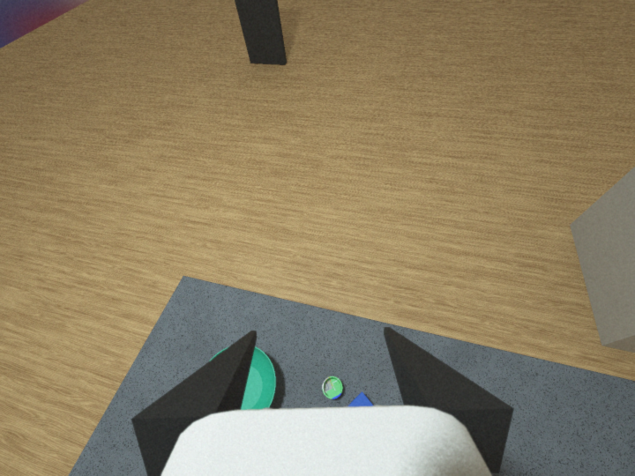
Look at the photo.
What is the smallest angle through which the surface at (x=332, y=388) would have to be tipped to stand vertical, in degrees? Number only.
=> 90
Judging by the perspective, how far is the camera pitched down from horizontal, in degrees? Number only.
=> 56
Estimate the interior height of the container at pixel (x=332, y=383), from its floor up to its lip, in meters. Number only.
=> 0.01
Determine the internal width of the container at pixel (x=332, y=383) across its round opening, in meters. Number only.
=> 0.03
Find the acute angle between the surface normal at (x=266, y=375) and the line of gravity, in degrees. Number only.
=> 39
